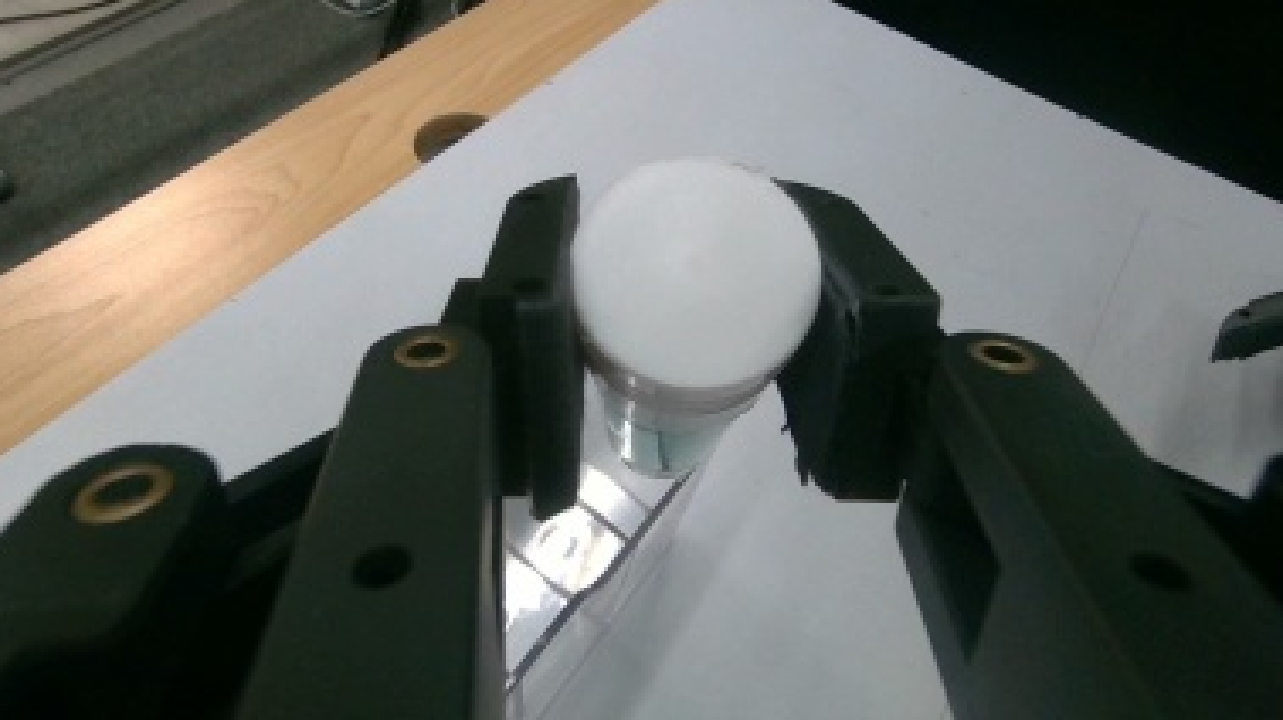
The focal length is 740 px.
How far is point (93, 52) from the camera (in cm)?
130.4
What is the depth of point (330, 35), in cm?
140.4
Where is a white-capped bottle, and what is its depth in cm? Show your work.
Pixel: (694, 300)
Opposite edges: (586, 342), (823, 272)
Apparent size = sqrt((823 - 586)**2 + (342 - 272)**2) = 247 px
Actual size ~ 3.1 cm
Distance = focal length * actual size / apparent size = 740 * 3.1 / 247 = 9.3 cm
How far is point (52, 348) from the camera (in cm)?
29.9
